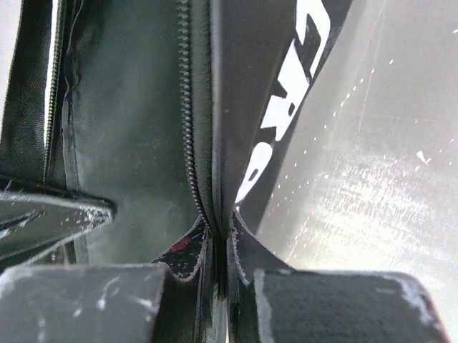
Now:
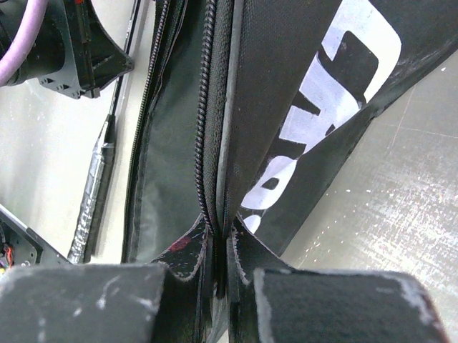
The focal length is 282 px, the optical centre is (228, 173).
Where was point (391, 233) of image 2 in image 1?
[368, 209]
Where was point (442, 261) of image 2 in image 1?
[413, 226]
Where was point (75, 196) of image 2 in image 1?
hidden
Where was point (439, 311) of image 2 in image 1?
[415, 270]
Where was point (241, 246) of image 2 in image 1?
on the gripper
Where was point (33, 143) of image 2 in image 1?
out of view
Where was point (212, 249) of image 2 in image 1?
on the gripper
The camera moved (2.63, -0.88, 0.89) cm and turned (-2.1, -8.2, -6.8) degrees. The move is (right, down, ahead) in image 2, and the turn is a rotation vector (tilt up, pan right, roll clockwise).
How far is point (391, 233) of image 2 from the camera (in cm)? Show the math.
In image 1: (368, 209)
Lens distortion: small
Corrected for the turn = (368, 209) rotated by (2.1, 8.2, 6.8) degrees = (416, 221)
Shift in x = 416 - 391 = 25 px
Pixels from centre = 416 - 228 = 188 px
Depth = (focal length · move right - pixels from centre · move ahead) / shift = (282 · 2.63 - 188 · 0.89) / 25 = (741.66 - 167.32) / 25 = 574.34 / 25 = 23.0 cm
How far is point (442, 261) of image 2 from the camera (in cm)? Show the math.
In image 1: (413, 226)
Lens distortion: small
Corrected for the turn = (413, 226) rotated by (2.1, 8.2, 6.8) degrees = (467, 247)
Shift in x = 467 - 442 = 25 px
Pixels from centre = 467 - 228 = 239 px
Depth = (focal length · move right - pixels from centre · move ahead) / shift = (282 · 2.63 - 239 · 0.89) / 25 = (741.66 - 212.71) / 25 = 528.95 / 25 = 21.2 cm
